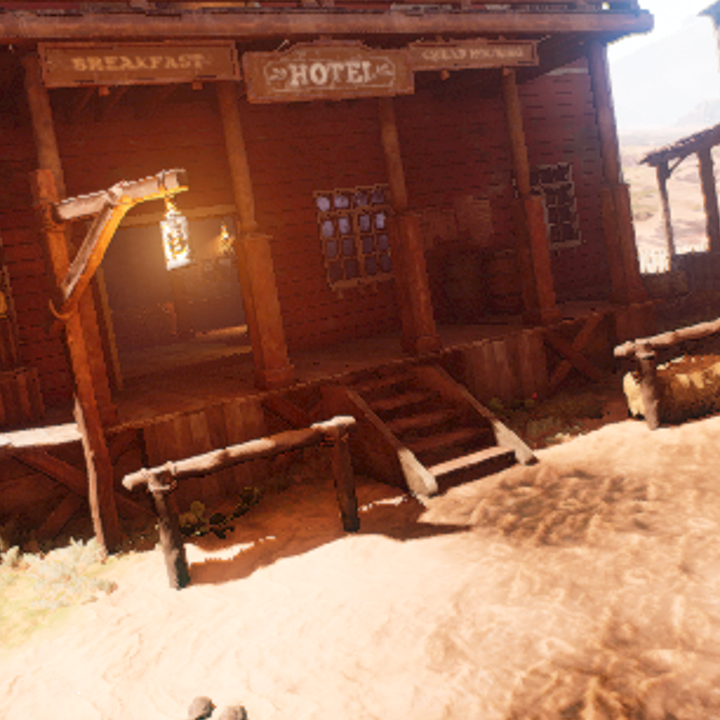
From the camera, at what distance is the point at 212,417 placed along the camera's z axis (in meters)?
7.66

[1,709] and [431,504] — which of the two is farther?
[431,504]

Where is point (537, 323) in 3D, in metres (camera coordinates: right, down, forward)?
(2.27, -0.51, 10.20)

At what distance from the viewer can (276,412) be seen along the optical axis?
320 inches

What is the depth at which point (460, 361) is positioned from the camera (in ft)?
30.8

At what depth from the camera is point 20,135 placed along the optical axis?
9.20 m

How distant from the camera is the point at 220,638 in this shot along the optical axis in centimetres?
474

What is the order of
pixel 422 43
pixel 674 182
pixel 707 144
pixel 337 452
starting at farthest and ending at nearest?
pixel 674 182
pixel 707 144
pixel 422 43
pixel 337 452

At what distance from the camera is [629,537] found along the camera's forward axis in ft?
18.1

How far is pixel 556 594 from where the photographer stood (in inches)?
189

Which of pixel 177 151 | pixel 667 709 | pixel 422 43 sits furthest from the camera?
pixel 177 151

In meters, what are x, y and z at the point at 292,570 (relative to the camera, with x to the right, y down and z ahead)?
(-0.53, 1.56, 5.68)

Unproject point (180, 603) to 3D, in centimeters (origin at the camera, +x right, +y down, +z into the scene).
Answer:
(-132, 174, 538)

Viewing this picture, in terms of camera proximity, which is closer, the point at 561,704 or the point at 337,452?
the point at 561,704

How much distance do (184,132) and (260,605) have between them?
7.40m

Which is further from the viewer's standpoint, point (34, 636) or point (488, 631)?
point (34, 636)

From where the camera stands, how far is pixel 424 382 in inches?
339

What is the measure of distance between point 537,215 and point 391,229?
2.18 metres

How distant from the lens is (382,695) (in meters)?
3.97

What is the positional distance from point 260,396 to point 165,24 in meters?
3.81

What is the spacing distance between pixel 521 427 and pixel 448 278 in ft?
12.9

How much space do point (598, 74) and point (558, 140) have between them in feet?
11.0

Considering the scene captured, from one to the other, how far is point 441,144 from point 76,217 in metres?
8.05
